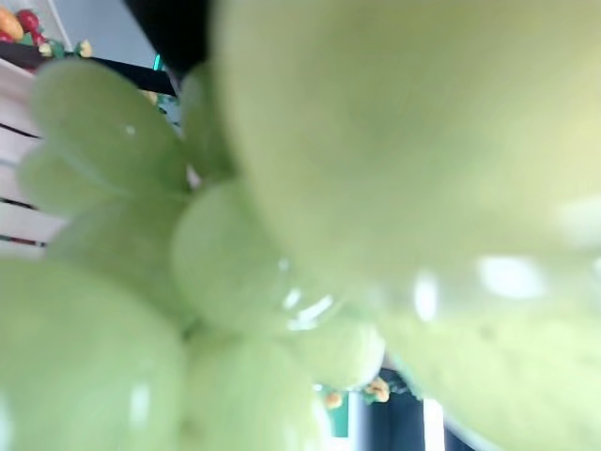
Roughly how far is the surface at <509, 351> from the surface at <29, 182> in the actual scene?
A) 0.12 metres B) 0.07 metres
A

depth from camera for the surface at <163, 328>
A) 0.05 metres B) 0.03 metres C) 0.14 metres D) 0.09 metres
A

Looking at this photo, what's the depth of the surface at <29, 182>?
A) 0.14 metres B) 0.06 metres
B

